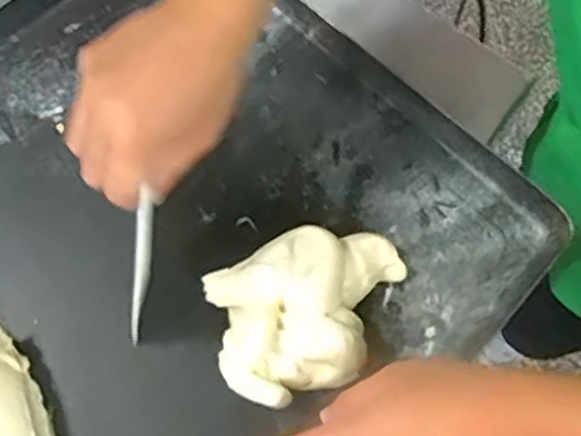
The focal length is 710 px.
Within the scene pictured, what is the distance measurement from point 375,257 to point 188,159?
0.13m

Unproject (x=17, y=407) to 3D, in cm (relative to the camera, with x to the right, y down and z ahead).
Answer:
(-14.3, 9.9, 41.4)

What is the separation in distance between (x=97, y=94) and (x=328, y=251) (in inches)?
6.09

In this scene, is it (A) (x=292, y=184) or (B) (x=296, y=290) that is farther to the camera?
(A) (x=292, y=184)

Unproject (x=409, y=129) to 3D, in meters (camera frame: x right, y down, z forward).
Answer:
(0.082, -0.061, 0.475)

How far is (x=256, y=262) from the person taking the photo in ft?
1.35

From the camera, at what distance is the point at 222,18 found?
0.34 meters

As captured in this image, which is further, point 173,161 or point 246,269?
point 246,269

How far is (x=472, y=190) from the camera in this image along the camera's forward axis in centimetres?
45.8

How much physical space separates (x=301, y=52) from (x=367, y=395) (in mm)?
245

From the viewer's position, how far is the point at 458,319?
17.04 inches

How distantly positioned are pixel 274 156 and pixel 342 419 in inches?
7.33

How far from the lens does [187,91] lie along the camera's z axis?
34.1cm

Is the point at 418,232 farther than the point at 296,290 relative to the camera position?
Yes

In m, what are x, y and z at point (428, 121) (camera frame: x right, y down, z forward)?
(0.095, -0.066, 0.475)

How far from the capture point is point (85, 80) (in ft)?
1.15

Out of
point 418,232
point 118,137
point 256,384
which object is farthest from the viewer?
point 418,232

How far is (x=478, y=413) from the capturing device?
0.34 meters

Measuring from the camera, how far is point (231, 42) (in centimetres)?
34.3

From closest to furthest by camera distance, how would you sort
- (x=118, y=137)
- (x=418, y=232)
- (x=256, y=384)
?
(x=118, y=137), (x=256, y=384), (x=418, y=232)

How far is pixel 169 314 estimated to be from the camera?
0.45 metres

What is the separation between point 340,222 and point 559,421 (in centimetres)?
18.9

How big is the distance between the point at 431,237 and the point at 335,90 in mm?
126
